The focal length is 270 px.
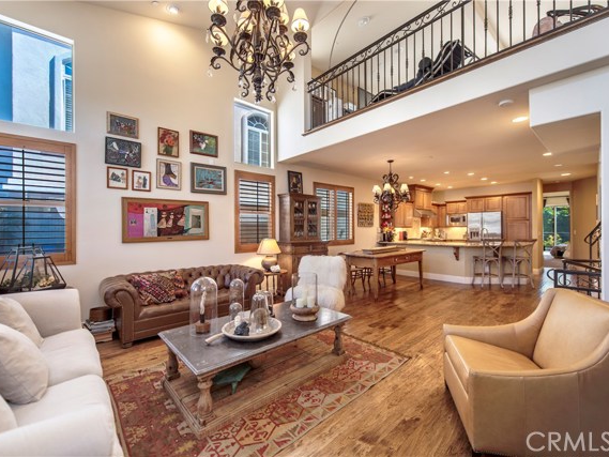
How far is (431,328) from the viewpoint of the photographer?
362cm

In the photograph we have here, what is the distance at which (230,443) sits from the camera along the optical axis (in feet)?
5.43

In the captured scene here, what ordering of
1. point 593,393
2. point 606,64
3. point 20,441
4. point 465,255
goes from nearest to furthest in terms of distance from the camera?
1. point 20,441
2. point 593,393
3. point 606,64
4. point 465,255

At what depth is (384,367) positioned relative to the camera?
257 cm

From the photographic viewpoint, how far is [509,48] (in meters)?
2.75

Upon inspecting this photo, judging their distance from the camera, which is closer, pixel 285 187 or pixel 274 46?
pixel 274 46

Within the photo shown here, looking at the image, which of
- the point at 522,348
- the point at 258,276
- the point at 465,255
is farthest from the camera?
the point at 465,255

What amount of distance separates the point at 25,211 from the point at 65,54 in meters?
2.11

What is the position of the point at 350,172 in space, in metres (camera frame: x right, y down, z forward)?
(1.15, -1.42, 6.91)

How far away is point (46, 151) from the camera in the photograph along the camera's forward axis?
3134 millimetres

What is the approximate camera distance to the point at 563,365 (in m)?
1.63

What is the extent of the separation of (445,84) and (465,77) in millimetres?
199

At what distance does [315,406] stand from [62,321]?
7.31ft

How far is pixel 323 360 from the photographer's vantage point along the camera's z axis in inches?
99.6

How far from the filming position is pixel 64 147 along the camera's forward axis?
324cm

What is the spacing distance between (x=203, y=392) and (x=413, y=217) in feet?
27.3

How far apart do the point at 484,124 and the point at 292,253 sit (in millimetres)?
3570

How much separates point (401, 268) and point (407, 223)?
5.09 ft

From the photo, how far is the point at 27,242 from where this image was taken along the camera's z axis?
3044mm

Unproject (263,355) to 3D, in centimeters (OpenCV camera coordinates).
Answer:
(-39, 120, 252)

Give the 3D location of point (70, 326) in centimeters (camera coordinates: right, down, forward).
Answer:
(-204, 86, 226)

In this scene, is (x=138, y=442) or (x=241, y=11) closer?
(x=138, y=442)

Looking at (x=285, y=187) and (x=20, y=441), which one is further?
(x=285, y=187)
